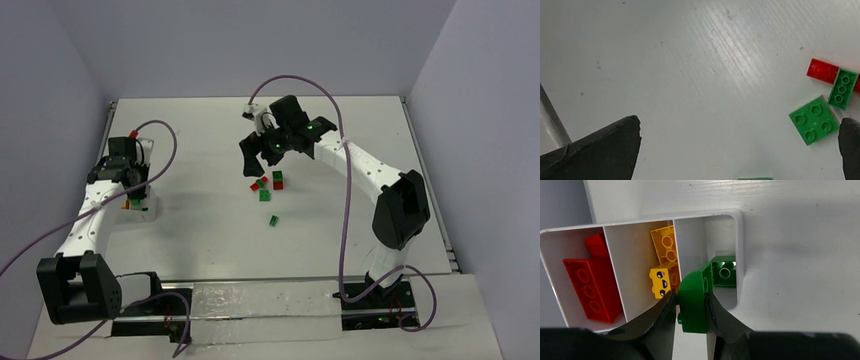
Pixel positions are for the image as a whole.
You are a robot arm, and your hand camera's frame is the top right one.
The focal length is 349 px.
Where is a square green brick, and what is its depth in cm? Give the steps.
Position in the image: (814, 121)
Edge pixels: (798, 131), (831, 112)
Span in pixels = sqrt((831 - 798)^2 + (131 - 112)^2) = 38 px
True span ≈ 3.2 cm
Depth = focal length * true span / span in pixels = 349 * 3.2 / 38 = 29.4 cm
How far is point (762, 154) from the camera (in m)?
0.329
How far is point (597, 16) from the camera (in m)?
0.376
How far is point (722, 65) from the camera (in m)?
0.335
